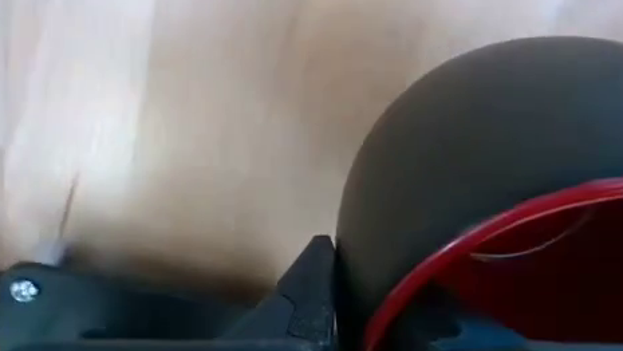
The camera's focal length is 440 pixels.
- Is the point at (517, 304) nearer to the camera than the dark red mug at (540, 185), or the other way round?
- the dark red mug at (540, 185)
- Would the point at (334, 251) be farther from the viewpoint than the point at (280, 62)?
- no
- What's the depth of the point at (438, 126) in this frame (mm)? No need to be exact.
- 82 mm
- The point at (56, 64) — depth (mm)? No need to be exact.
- 162 mm
